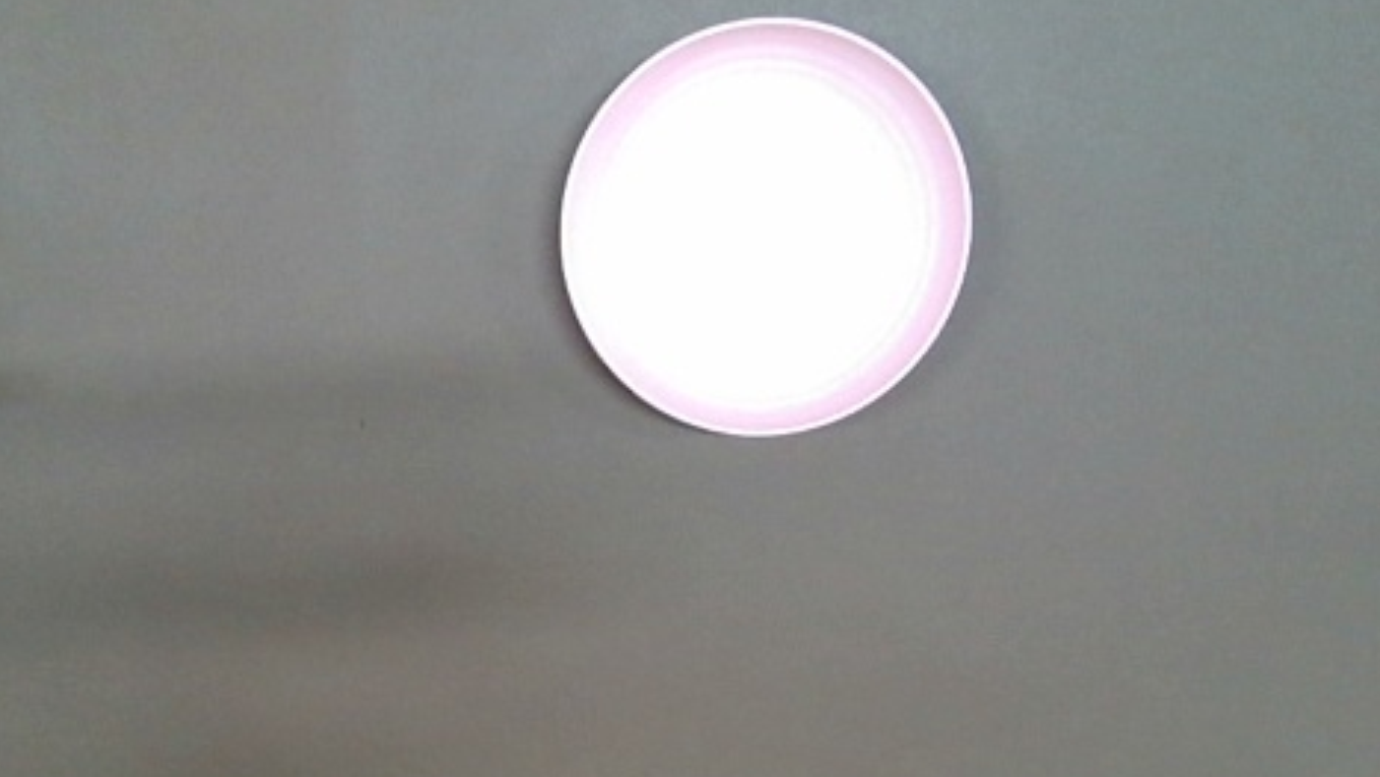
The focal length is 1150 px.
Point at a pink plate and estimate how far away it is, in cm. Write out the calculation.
Location: (769, 181)
Endpoints: (766, 19), (766, 432)
Span in pixels = 432 - 19 = 413 px
Real span ≈ 19.8 cm
Depth = focal length · real span / span in pixels = 1150 · 19.8 / 413 = 55.1 cm
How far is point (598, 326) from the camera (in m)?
0.567
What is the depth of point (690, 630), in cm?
62.6
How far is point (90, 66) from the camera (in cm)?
55.9
